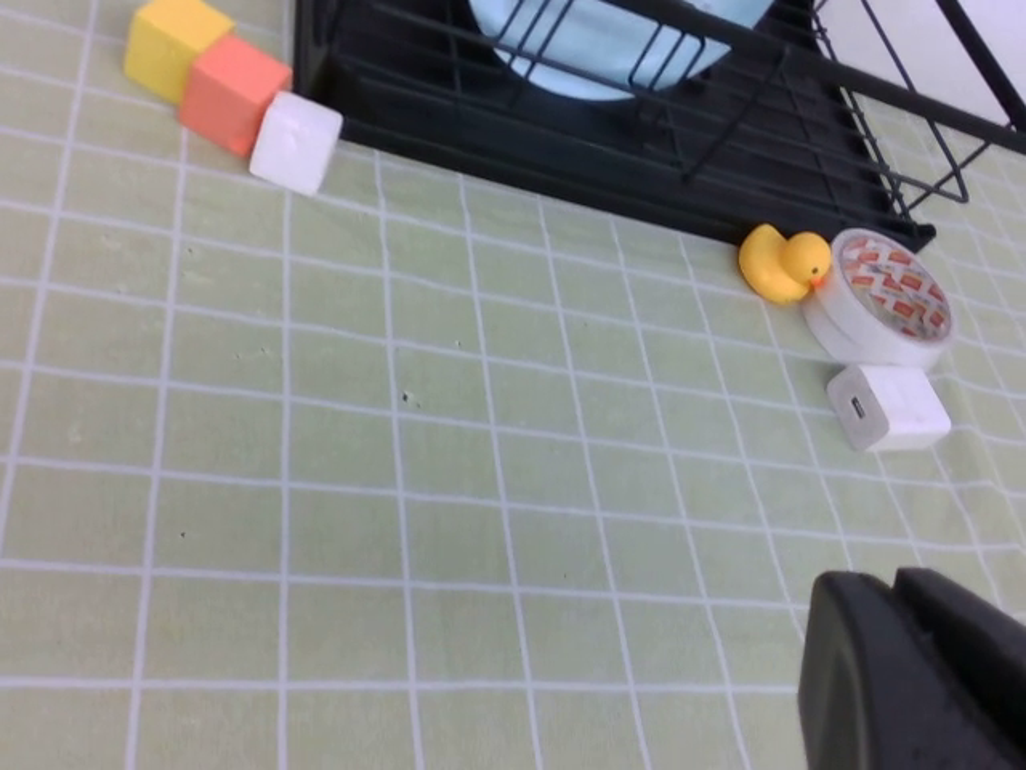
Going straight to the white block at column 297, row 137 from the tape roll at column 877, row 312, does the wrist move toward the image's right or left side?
Left
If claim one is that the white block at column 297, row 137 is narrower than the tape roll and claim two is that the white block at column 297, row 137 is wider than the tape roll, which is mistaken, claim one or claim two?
Claim two
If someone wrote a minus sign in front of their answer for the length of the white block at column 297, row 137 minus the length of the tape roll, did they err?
No
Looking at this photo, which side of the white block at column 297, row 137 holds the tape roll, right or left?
Right
